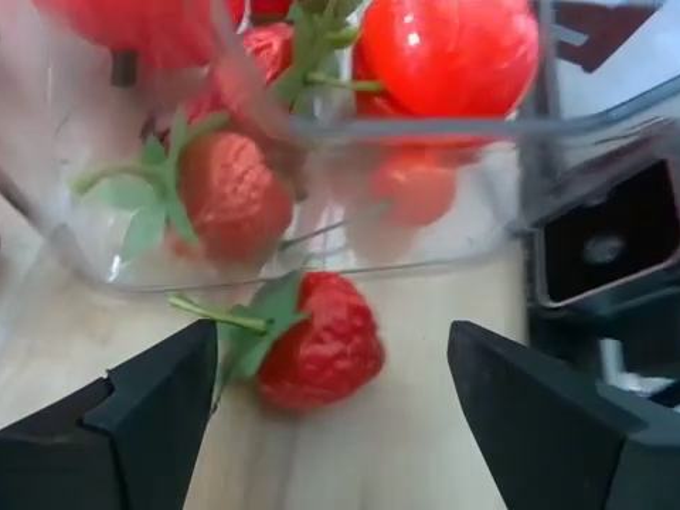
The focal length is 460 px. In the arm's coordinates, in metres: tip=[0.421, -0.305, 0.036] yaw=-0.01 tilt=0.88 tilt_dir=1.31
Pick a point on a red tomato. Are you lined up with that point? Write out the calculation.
Red tomato: at (448, 48)
Spot straight below the gripper: (335, 339)
Error right in the image ≈ 0.023 m
Error up in the image ≈ 0.073 m
Image right, in the arm's axes = (cos(yaw), sin(yaw)) = (cos(-0.01), sin(-0.01)) = (1.000, -0.010)
Image up, in the arm's axes = (-sin(yaw), cos(yaw)) = (0.010, 1.000)
Move = error right · image right + error up · image up = 0.023 · (1.000, -0.010) + 0.073 · (0.010, 1.000) = (0.024, 0.073) m
Goal = tip + move = (0.421, -0.305) + (0.024, 0.073) = (0.445, -0.232) m
Length of the move = √(0.024² + 0.073²) = 0.077 m
Lined up (within 0.02 m)? 0.077 ≥ 0.02, so no
